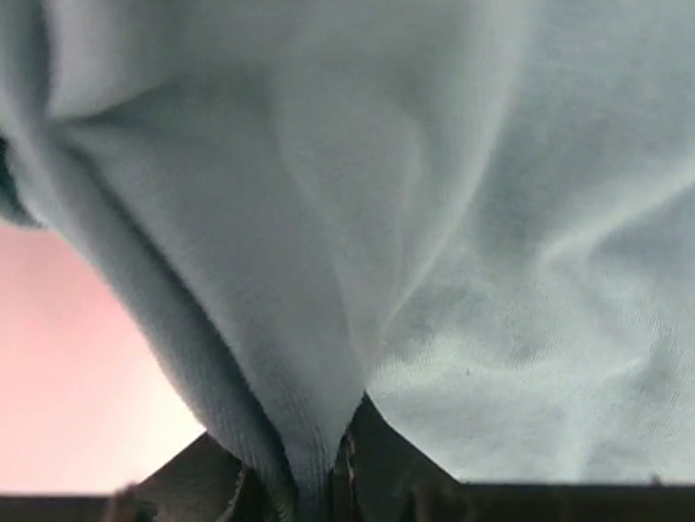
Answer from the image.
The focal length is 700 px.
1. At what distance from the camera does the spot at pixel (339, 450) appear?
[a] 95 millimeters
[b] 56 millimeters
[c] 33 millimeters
a
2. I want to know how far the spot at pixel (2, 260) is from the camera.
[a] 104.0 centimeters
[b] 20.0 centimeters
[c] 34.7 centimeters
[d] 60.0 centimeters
b
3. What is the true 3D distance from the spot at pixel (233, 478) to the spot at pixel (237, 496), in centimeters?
0.7 centimeters
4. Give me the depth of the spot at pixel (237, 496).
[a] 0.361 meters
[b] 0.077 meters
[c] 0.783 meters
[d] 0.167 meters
b
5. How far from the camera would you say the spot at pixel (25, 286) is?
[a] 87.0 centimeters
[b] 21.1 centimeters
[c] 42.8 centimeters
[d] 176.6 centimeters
b
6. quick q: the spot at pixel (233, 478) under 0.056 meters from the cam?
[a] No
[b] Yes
a
